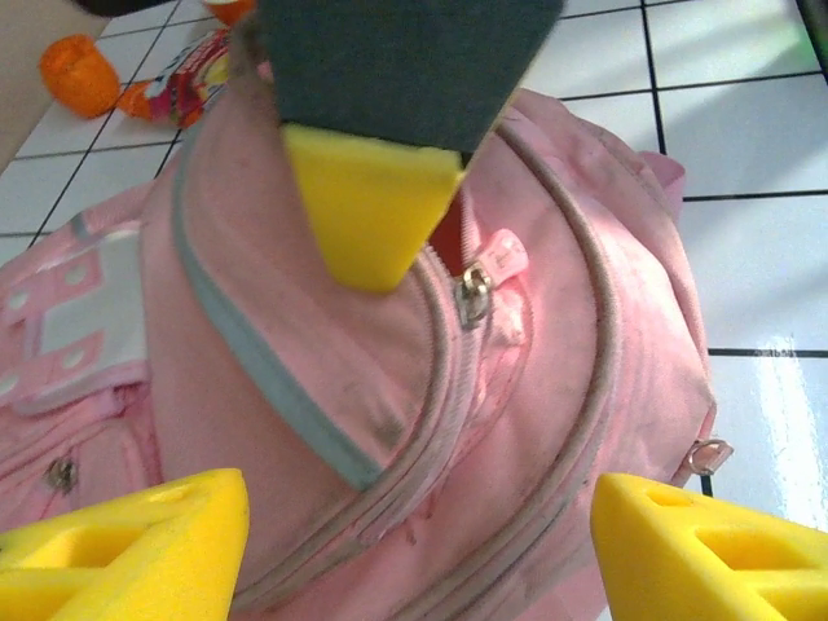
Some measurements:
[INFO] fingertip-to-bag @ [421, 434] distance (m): 0.026
